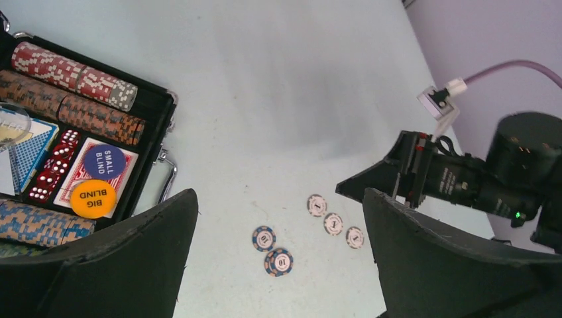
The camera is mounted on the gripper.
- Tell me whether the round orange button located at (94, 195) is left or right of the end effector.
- Left.
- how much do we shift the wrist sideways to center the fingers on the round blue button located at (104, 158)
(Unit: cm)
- Left 23.0 cm.
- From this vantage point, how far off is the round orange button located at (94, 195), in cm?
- About 35.3 cm.
